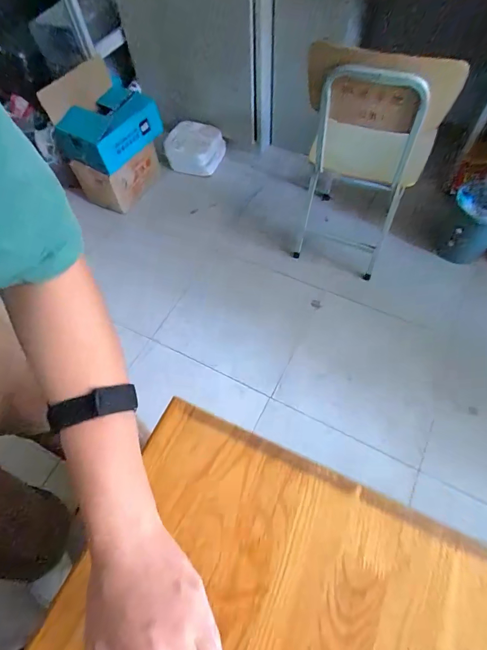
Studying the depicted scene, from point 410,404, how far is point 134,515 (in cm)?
114.7

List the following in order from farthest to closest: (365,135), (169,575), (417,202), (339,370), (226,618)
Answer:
(417,202) → (339,370) → (365,135) → (226,618) → (169,575)

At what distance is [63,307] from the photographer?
29.8 cm

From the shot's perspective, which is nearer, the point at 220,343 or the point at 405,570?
the point at 405,570

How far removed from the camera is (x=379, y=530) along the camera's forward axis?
0.382 m

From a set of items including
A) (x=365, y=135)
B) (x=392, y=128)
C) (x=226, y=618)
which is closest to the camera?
(x=226, y=618)

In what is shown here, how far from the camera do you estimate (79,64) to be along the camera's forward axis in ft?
5.461

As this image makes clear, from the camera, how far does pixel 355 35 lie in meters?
1.267

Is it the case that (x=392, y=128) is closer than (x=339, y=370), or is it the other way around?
(x=392, y=128)

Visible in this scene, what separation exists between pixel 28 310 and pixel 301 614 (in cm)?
38.4

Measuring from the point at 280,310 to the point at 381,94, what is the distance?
0.863 m

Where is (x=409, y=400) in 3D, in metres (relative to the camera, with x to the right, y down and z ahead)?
(0.570, 0.260, 1.232)

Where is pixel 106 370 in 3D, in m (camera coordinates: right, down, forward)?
(-0.129, 0.043, 0.336)

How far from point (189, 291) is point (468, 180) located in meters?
1.245

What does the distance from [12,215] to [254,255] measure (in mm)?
1495

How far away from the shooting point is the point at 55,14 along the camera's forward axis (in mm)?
1643

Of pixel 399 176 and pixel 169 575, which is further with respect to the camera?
pixel 399 176

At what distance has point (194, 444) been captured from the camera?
17.08 inches

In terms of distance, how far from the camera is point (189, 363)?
138.9 cm

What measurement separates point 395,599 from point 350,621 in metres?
0.050

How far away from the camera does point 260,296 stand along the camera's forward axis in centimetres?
166.2

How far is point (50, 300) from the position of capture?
0.292 metres

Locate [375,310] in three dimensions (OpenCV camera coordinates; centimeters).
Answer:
(51.5, -5.5, 139.4)
